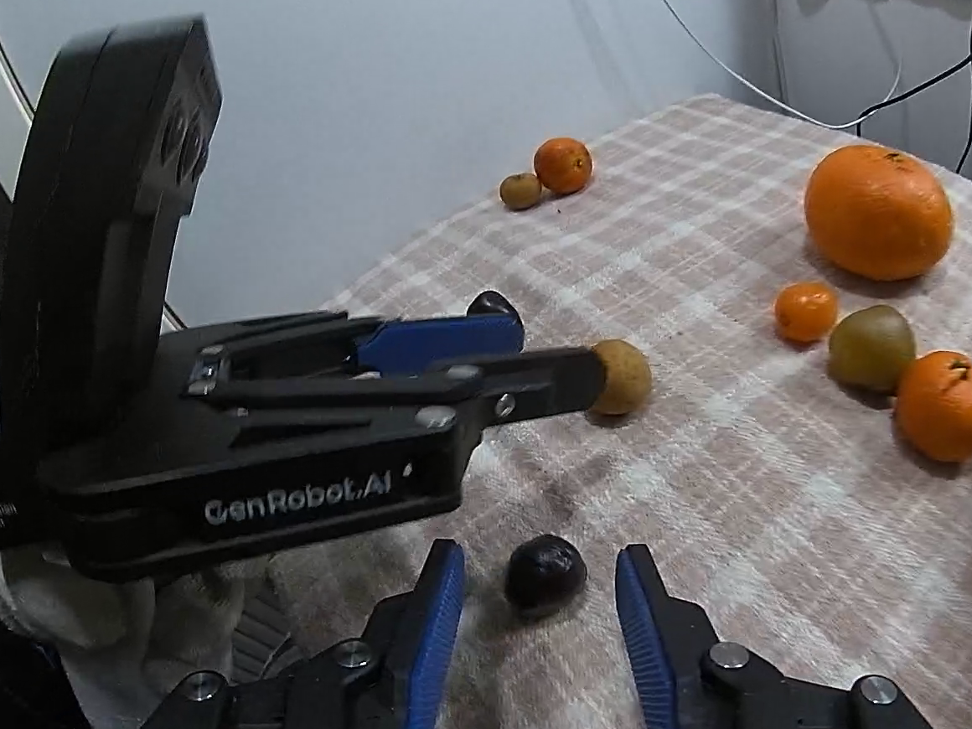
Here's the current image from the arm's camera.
the small dark wrinkled fruit at column 546, row 571 real width (cm) = 2.4
more distant of the small dark wrinkled fruit at column 546, row 571 / the large round orange at column 876, row 212 = large round orange
